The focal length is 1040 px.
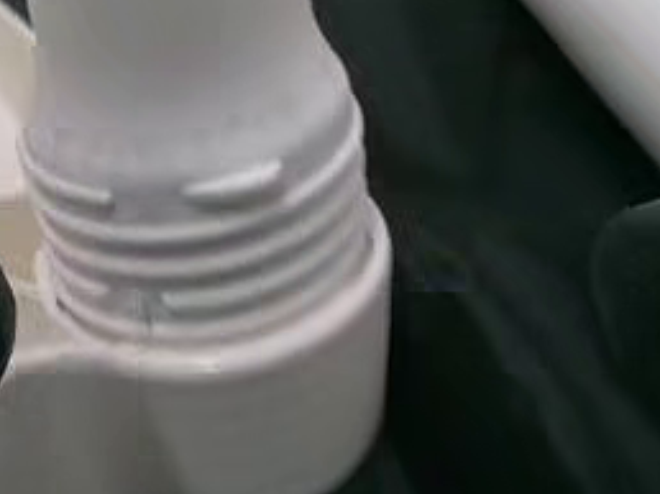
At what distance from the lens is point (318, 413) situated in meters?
0.160

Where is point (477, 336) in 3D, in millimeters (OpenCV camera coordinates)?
(26, 16, 191)

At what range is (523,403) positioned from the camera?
0.582 feet

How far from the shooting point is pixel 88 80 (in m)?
0.132

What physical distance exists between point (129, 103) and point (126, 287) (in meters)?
0.027

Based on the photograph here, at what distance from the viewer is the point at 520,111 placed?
0.267 meters

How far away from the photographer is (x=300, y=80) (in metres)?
0.140

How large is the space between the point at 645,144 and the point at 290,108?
0.359 feet

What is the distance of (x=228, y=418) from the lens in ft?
0.502

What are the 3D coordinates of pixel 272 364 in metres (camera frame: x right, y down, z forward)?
(-0.008, 0.016, 0.149)

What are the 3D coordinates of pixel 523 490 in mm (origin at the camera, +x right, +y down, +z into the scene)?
(29, 37, 167)

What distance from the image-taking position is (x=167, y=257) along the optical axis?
13.9 centimetres

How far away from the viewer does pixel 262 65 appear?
135mm

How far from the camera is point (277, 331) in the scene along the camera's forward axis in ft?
0.493
